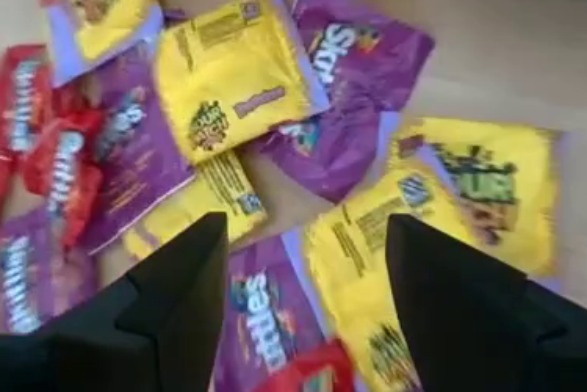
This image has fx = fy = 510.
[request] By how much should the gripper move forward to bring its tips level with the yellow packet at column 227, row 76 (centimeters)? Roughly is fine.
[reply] about 14 centimeters
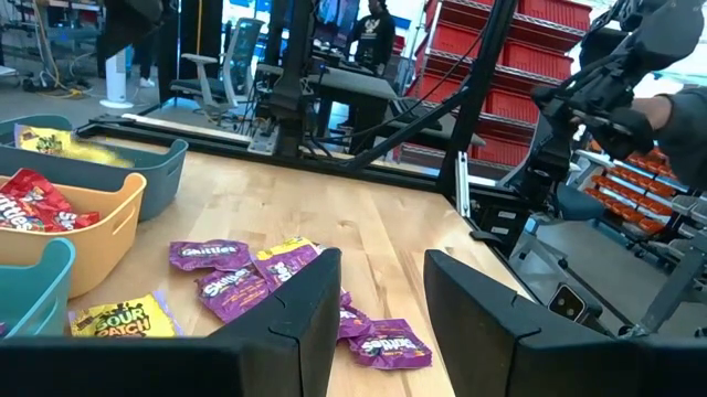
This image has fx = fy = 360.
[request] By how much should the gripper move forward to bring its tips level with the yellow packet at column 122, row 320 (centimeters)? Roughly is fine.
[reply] about 15 centimeters
